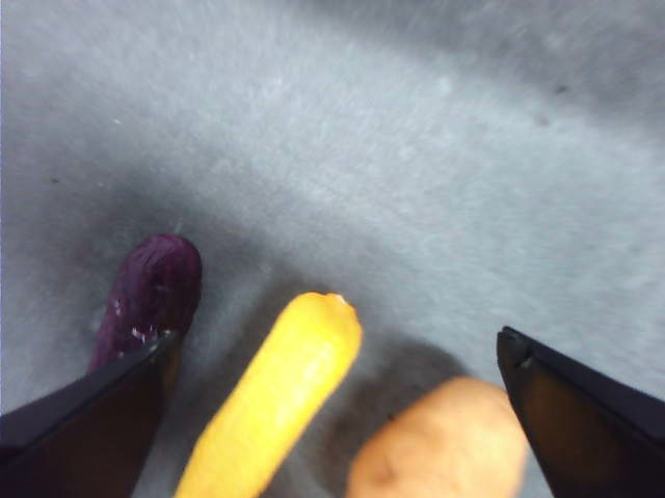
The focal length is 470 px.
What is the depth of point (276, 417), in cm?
8.4
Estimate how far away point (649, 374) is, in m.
0.25
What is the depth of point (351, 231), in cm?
27.7
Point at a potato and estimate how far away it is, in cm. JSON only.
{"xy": [441, 440], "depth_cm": 5.7}
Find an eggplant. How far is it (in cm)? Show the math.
Position in the image: (152, 296)
Endpoints: (109, 294), (190, 323)
Span in pixels = √((190 - 109)² + (323 - 294)²) = 86 px
Real span ≈ 4.3 cm
Distance from the camera = focal length × real span / span in pixels = 470 × 4.3 / 86 = 23.5 cm
